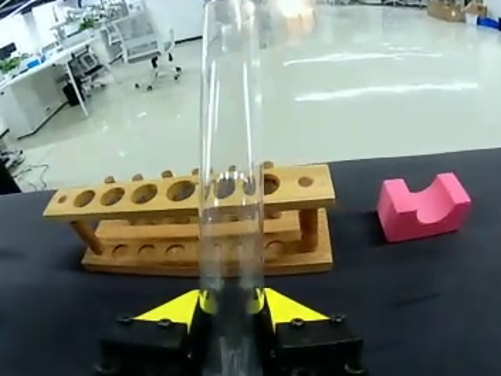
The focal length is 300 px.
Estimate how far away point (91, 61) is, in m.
3.539
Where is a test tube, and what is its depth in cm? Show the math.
Location: (232, 216)
Opposite edges: (199, 246), (263, 246)
Span in pixels = 263 - 199 = 64 px
Physical span ≈ 2.1 cm
Depth = focal length · physical span / span in pixels = 300 · 2.1 / 64 = 9.8 cm
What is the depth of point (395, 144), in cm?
168.1
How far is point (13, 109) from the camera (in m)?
2.780
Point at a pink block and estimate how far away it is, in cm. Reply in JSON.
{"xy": [430, 212], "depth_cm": 22.7}
